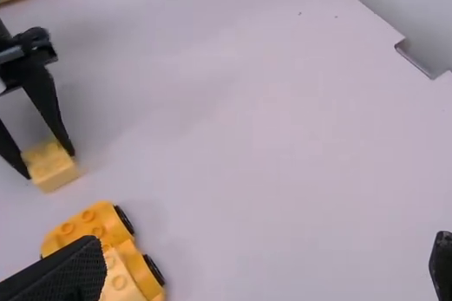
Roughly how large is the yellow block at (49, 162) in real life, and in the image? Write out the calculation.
True size ≈ 4.0 cm
Edge pixels: (41, 145), (60, 187)
Apparent size = √((60 - 41)² + (187 - 145)²) = 46 px
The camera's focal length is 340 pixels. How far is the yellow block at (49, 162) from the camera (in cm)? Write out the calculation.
Depth = focal length · true size / apparent size = 340 · 4.0 / 46 = 29.6 cm
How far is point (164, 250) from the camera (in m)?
0.276
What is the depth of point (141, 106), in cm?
34.9
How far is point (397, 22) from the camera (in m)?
0.465
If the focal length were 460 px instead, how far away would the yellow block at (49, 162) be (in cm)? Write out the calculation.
Depth = focal length · true size / apparent size = 460 · 4.0 / 46 = 40.0 cm
